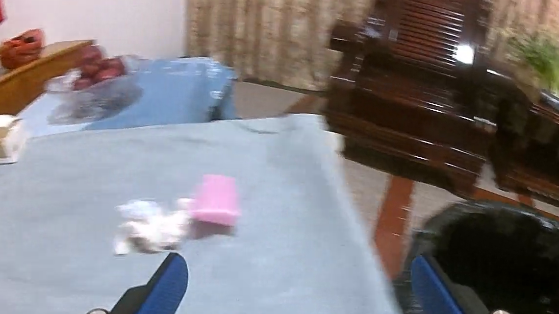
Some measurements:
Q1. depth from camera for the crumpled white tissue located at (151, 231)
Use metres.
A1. 0.268 m

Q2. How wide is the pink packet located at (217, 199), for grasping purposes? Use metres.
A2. 0.050 m

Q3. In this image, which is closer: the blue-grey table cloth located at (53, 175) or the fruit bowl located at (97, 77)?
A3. the blue-grey table cloth

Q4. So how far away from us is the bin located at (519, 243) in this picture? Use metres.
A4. 0.353 m

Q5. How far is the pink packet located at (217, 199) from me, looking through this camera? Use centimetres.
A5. 31.4 cm

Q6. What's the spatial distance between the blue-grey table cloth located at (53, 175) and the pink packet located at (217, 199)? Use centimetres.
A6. 32.6 cm

